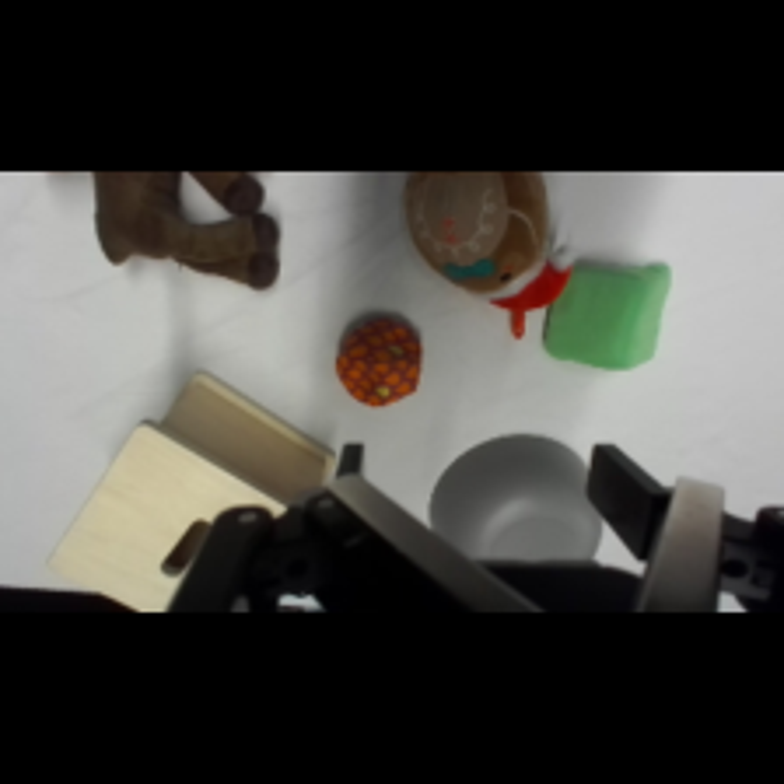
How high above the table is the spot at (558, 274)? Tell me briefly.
The spot at (558, 274) is 58 mm above the table.
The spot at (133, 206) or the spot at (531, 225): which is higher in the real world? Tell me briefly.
Of the spot at (133, 206) and the spot at (531, 225), the spot at (531, 225) is higher.
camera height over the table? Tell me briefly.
The camera is 366 mm above the table.
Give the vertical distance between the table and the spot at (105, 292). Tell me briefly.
Relative to the table, the height of the spot at (105, 292) is 0 mm.
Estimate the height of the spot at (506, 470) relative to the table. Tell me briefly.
Relative to the table, the height of the spot at (506, 470) is 21 mm.
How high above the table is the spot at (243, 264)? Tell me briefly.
Measured up from the table, the spot at (243, 264) is at 26 mm.
